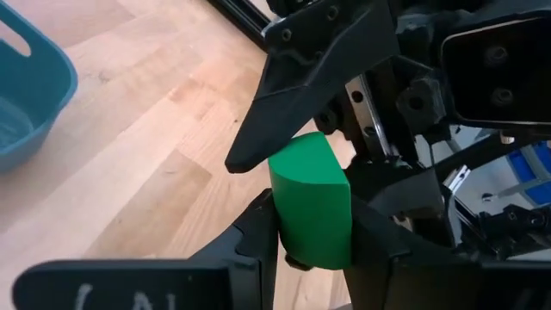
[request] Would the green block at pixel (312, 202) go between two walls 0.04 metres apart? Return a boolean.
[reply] true
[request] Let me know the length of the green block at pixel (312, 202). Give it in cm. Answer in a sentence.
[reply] The longest measurement of the green block at pixel (312, 202) is around 5 centimetres.
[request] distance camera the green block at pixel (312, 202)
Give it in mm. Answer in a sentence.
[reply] In camera coordinates, the green block at pixel (312, 202) has a depth of 82 millimetres.
